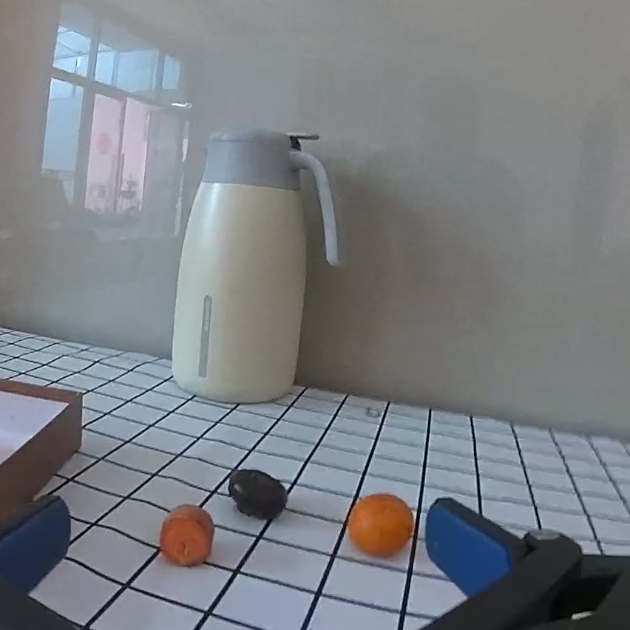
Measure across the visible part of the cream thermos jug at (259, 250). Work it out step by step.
True size ≈ 26.6 cm
Endpoints: (244, 402), (272, 132)
Size in pixels = √((272 − 244)² + (402 − 132)²) = 271 px
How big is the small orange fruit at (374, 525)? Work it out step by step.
True size ≈ 3.9 cm
Endpoints: (347, 525), (413, 525)
Size in pixels = 413 − 347 = 66 px
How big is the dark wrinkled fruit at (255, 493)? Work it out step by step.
True size ≈ 3.7 cm
Endpoints: (228, 489), (285, 498)
Size in pixels = √((285 − 228)² + (498 − 489)²) = 58 px
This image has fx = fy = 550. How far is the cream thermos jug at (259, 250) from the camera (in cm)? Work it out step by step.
Depth = focal length × true size ÷ size in pixels = 550 × 26.6 ÷ 271 = 54.0 cm
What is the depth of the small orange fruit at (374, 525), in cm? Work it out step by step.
Depth = focal length × true size ÷ size in pixels = 550 × 3.9 ÷ 66 = 32.5 cm
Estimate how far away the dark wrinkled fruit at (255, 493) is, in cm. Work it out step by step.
Depth = focal length × true size ÷ size in pixels = 550 × 3.7 ÷ 58 = 35.1 cm
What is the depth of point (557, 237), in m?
0.52
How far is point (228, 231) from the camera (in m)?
0.51
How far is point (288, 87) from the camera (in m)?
0.58
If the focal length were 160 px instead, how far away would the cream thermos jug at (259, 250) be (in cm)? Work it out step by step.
Depth = focal length × true size ÷ size in pixels = 160 × 26.6 ÷ 271 = 15.7 cm
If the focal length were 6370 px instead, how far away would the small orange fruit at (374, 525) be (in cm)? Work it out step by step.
Depth = focal length × true size ÷ size in pixels = 6370 × 3.9 ÷ 66 = 376.4 cm
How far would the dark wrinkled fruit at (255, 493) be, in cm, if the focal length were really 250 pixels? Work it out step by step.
Depth = focal length × true size ÷ size in pixels = 250 × 3.7 ÷ 58 = 15.9 cm
